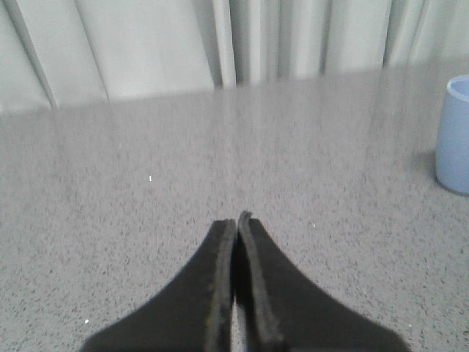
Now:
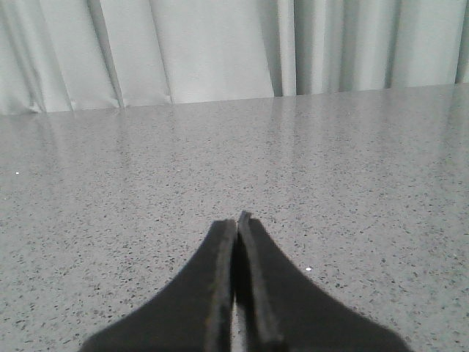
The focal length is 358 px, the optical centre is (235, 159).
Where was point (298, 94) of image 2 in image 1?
[238, 83]
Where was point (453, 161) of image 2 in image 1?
[372, 171]
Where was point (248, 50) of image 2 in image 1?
[184, 42]
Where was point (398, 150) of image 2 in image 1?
[327, 159]
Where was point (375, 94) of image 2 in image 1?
[310, 81]
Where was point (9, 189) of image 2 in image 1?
out of view
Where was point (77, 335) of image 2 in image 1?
out of view
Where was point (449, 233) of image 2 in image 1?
[363, 260]
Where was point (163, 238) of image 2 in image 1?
[112, 290]
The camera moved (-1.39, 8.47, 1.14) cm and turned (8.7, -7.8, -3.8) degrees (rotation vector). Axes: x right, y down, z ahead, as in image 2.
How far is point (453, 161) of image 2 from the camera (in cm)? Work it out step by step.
In image 1: (372, 171)
Lens distortion: small
Without the rotation = (372, 171) rotated by (-8.7, 7.8, 3.8) degrees = (432, 240)
Disparity in y = 240 - 161 = 79 px
Pixels from centre = 240 - 159 = 81 px
Depth = (focal length * move down - pixels from centre * move ahead) / disparity = (358 * 8.47 - 81 * 1.14) / 79 = (3032.26 - 92.34) / 79 = 2939.92 / 79 = 37.2 cm
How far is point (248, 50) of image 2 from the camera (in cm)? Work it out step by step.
In image 1: (184, 42)
Lens distortion: small
Without the rotation = (184, 42) rotated by (-8.7, 7.8, 3.8) degrees = (240, 99)
Disparity in y = 99 - 50 = 49 px
Pixels from centre = 99 - 159 = -60 px
Depth = (focal length * move down - pixels from centre * move ahead) / disparity = (358 * 8.47 - (-60) * 1.14) / 49 = (3032.26 - (-68.4)) / 49 = 3100.66 / 49 = 63.3 cm
